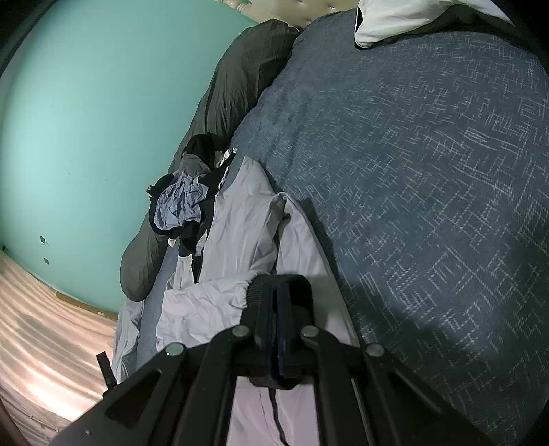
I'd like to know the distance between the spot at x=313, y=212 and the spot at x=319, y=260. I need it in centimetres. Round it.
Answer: Around 7 centimetres, point to point.
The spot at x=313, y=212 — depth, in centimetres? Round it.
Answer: 22 centimetres or so.
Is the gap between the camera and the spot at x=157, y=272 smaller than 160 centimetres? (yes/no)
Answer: Yes
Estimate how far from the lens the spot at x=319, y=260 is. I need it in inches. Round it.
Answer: Approximately 7 inches.
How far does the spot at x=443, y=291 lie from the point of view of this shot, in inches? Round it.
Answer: 3 inches.
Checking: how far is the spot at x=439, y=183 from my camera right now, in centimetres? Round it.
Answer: I'd say 10 centimetres.
